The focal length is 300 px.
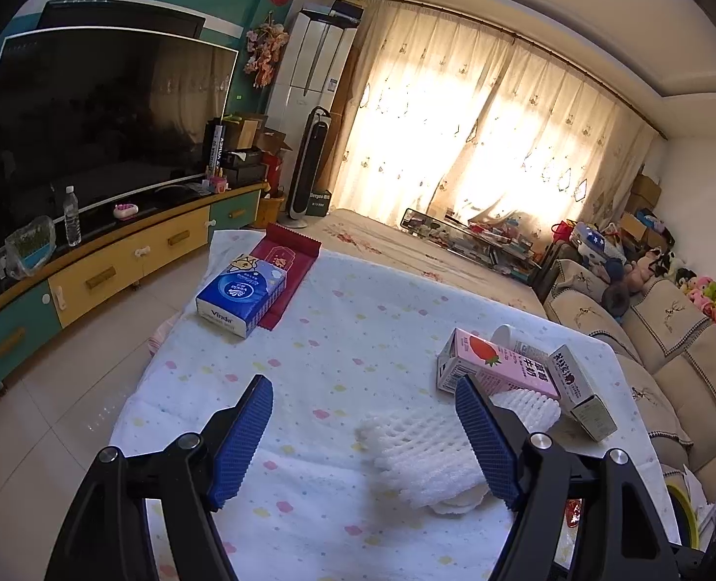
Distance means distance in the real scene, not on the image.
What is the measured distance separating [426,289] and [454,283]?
1549 mm

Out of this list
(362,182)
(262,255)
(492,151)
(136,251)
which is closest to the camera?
(262,255)

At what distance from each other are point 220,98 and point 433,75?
1.769 m

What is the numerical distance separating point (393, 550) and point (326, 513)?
0.045m

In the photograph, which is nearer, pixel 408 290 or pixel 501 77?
pixel 408 290

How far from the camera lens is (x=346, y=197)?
275.8 centimetres

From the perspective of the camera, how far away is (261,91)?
192.8 cm

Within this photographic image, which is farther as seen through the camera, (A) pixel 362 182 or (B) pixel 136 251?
(A) pixel 362 182

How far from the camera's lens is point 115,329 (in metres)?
0.962

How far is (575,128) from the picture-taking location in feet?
6.145

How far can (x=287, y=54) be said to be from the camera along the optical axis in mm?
1739

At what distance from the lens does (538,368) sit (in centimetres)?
25.1

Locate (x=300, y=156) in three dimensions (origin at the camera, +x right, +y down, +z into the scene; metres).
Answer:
(-0.439, -1.025, 2.109)

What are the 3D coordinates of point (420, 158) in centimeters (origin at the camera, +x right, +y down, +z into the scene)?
(55.4, -118.7, 247.4)

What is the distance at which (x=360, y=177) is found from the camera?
2663 millimetres

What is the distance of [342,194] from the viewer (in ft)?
9.038

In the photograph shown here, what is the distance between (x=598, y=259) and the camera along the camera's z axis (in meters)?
1.753

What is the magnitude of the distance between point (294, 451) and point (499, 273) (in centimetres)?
241.0

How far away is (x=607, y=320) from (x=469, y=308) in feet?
5.526

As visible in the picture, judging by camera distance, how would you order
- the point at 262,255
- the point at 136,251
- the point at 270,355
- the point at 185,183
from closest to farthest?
the point at 270,355 → the point at 262,255 → the point at 136,251 → the point at 185,183

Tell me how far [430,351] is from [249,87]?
2395 millimetres

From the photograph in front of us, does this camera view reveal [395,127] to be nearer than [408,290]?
No

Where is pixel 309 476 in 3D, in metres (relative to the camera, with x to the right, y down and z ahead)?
(-0.029, 0.110, 0.153)
